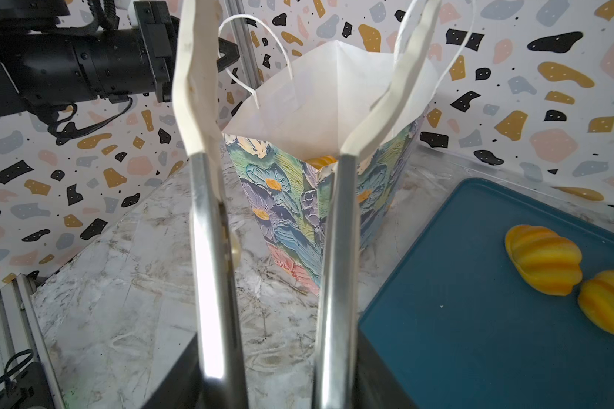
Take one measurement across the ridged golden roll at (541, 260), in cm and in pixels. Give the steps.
True span: about 7.1 cm
Edge pixels: (529, 284), (556, 234)
Span in the image = sqrt((556 - 529)^2 + (284 - 234)^2) = 57 px
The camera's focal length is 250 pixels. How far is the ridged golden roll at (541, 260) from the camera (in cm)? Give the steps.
Distance = focal length * true span / span in the image = 250 * 7.1 / 57 = 31.1 cm
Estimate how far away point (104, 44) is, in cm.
22.5
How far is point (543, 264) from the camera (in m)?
0.322
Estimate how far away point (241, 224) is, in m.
0.504
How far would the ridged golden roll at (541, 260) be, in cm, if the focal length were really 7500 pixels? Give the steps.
Distance = focal length * true span / span in the image = 7500 * 7.1 / 57 = 934.2 cm
